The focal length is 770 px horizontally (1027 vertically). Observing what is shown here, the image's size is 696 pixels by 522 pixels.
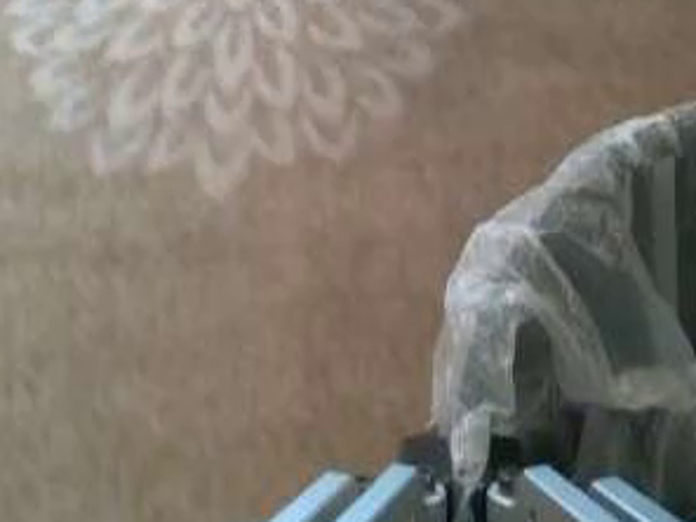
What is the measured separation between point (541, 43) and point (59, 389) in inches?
17.52

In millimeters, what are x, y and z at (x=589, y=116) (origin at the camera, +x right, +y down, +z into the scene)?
(203, -92, 624)

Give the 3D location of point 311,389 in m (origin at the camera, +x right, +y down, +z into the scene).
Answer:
(-0.025, 0.067, 0.555)

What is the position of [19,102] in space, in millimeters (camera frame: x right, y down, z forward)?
(-280, -104, 680)

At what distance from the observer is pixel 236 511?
1.712ft

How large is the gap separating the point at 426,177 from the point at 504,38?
13.8 centimetres

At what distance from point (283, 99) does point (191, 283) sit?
152 mm

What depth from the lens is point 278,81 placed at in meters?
0.678

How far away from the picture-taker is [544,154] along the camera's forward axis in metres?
0.608

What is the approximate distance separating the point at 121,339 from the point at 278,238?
0.128 meters

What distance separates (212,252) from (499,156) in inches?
9.33

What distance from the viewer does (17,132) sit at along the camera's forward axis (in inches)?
26.21

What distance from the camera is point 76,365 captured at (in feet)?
1.879

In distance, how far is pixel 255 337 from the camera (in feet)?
1.878

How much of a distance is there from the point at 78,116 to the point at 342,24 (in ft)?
0.774

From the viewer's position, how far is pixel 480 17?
2.267ft

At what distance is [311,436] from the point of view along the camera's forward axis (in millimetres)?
540

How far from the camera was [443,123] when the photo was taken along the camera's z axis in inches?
25.33
